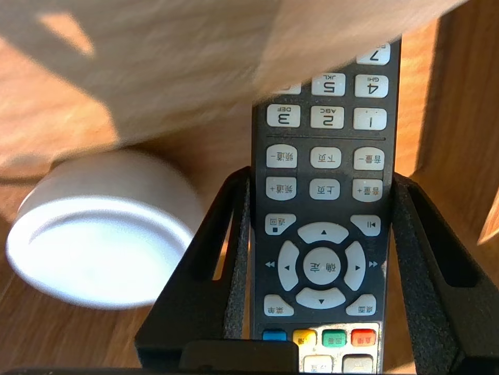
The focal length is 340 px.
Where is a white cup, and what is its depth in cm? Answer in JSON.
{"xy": [102, 235], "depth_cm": 13.9}
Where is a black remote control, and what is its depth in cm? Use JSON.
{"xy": [322, 219], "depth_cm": 10.5}
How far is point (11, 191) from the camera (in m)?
0.188
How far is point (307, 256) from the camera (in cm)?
10.6
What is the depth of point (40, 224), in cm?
13.6
